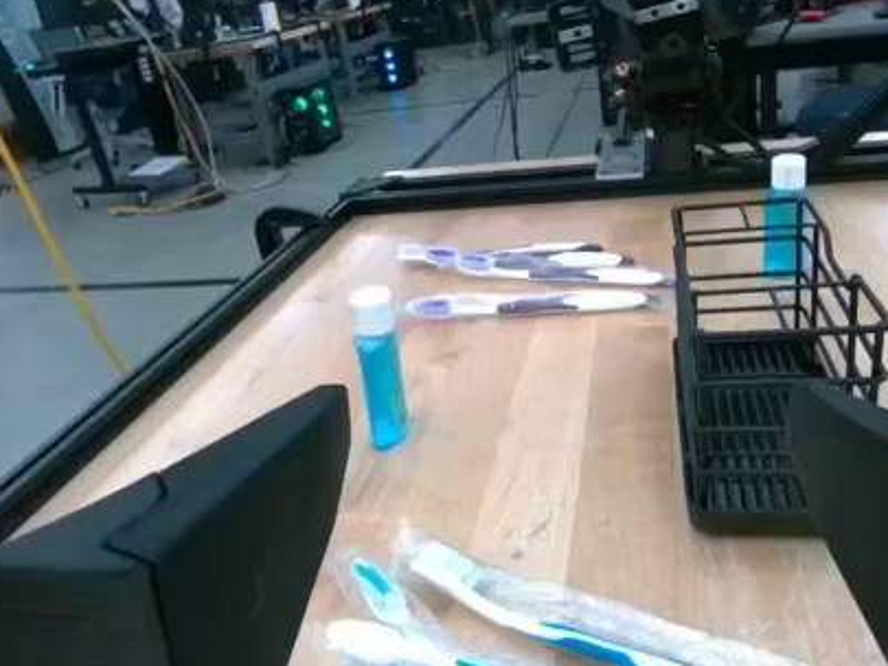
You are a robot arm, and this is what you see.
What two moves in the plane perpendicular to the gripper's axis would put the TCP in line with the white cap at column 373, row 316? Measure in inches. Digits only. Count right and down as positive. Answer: (-3.1, 3.6)
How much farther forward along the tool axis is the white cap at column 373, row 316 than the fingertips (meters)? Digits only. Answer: 0.257
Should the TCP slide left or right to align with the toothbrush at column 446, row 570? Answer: left
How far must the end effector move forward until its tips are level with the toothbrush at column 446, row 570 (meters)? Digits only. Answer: 0.153
